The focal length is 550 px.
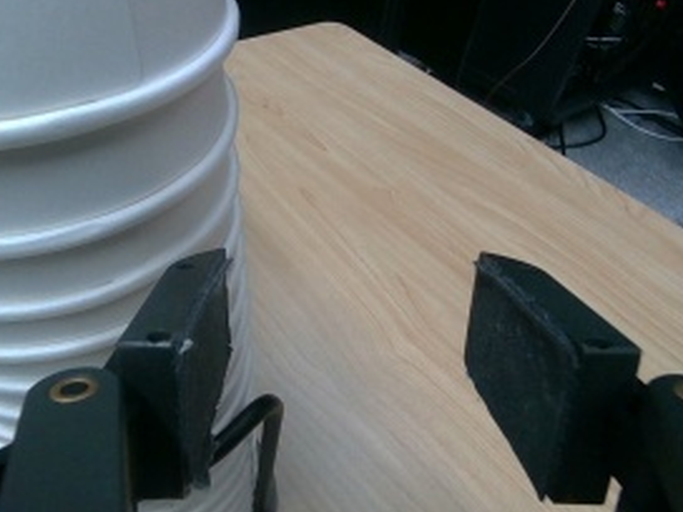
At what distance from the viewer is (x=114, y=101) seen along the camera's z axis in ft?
0.27

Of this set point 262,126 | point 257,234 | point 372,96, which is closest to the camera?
point 257,234

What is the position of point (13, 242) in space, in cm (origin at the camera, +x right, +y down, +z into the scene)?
(-5.5, -0.2, 8.7)

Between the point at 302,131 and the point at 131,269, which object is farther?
the point at 302,131

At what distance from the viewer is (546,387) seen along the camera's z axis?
3.21 inches

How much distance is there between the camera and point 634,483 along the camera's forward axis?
7.2 cm

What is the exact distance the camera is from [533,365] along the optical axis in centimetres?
8.5

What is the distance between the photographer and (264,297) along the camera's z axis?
364 mm

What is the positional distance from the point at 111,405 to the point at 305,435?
0.25m

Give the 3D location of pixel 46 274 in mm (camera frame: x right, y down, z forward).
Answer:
(-54, 3, 95)

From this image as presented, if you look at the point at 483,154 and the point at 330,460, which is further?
the point at 483,154

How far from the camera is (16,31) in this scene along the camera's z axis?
7.0 cm

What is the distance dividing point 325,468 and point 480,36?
154.7 cm

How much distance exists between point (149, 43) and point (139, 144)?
0.02 metres

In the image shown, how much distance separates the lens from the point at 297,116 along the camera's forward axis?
53.5 cm

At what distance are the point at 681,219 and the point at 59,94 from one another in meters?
1.76

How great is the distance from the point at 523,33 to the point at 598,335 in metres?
1.62

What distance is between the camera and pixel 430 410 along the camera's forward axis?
31.9 cm

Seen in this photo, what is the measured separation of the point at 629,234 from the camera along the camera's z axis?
464 mm

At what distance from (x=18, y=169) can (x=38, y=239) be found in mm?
13

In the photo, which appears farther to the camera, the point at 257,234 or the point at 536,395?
the point at 257,234

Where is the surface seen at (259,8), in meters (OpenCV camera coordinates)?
(-0.215, -0.644, 1.422)

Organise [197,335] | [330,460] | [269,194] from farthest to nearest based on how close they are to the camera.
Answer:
[269,194] → [330,460] → [197,335]
